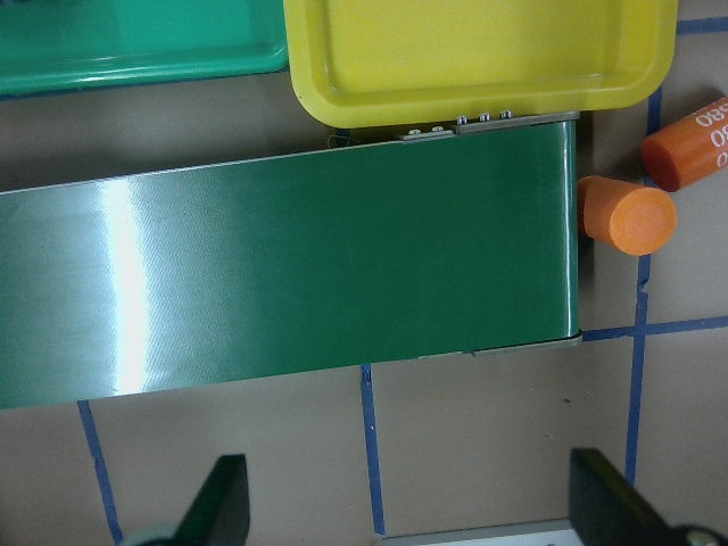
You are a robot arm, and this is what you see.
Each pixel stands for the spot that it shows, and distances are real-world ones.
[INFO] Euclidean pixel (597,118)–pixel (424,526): 39.7 centimeters
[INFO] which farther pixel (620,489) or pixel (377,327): Pixel (377,327)
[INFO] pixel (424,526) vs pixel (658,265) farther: Pixel (424,526)
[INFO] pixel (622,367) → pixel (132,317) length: 40.6 centimeters
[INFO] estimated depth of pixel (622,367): 47.0 centimeters
